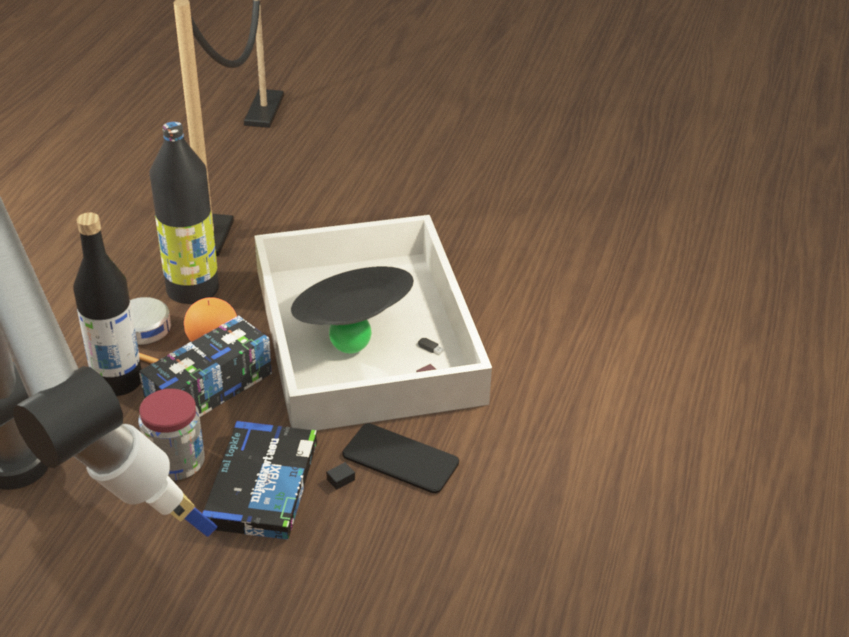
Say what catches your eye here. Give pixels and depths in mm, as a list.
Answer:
- jar [174, 429]: 1714 mm
- phone [401, 458]: 1807 mm

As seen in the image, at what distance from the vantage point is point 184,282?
2.051 m

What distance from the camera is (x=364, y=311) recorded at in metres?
1.943

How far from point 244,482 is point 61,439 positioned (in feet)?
1.860

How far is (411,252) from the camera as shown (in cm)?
218.6

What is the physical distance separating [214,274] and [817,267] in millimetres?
1036

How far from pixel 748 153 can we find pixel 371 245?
81.7cm

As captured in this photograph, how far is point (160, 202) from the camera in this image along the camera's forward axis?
196.0cm

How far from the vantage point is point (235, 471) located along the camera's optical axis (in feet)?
5.761

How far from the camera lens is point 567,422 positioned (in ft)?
6.177

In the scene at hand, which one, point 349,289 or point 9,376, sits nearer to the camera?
point 9,376

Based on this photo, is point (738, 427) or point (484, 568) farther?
point (738, 427)

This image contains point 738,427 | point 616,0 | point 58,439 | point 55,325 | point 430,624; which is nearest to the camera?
point 58,439

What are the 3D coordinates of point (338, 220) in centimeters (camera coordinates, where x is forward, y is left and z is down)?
(227.2, 15.5, -17.7)

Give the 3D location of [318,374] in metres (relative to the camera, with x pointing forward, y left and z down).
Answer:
(1.950, 0.165, 0.086)

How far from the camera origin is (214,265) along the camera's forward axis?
2068 millimetres

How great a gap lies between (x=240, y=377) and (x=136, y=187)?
0.608 meters

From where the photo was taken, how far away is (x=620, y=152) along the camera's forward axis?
246.7 centimetres
